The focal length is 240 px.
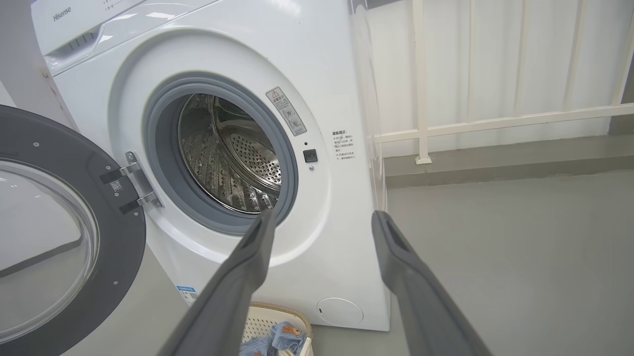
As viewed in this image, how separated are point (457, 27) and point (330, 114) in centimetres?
91.9

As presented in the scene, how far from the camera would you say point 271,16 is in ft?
1.013

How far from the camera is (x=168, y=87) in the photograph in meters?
0.409

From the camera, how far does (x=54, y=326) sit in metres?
0.406

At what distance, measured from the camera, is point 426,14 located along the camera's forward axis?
915 mm

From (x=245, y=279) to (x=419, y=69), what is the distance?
3.618 ft

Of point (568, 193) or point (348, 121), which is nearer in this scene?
point (348, 121)

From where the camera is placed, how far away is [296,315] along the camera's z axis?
1.636 ft

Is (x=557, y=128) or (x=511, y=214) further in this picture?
(x=557, y=128)

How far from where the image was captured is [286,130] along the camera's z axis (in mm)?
393

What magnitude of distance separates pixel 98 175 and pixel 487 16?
128.3 centimetres

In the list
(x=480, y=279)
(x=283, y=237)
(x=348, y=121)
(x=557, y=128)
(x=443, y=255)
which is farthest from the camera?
(x=557, y=128)

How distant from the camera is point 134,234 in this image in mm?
506

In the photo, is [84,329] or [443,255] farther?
[443,255]

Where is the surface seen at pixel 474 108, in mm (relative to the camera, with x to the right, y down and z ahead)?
(679, -310, 1028)

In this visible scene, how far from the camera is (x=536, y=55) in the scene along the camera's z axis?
2.894ft

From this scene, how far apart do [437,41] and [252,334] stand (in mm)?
1182

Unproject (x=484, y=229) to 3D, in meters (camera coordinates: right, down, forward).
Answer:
(0.562, 0.166, 0.804)

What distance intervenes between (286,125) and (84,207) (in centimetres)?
39.9

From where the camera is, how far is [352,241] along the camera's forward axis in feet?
1.439

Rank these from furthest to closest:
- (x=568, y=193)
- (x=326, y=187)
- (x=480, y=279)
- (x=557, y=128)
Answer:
(x=557, y=128)
(x=568, y=193)
(x=480, y=279)
(x=326, y=187)

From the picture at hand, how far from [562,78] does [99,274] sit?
1554 mm

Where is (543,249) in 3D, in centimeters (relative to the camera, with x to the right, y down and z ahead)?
(64.9, 19.9, 67.0)
